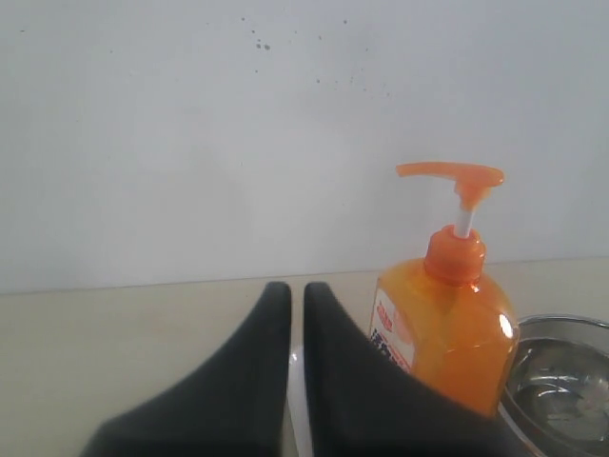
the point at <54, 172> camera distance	21.1 in.
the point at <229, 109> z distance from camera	21.0 in.
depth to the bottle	11.6 in.
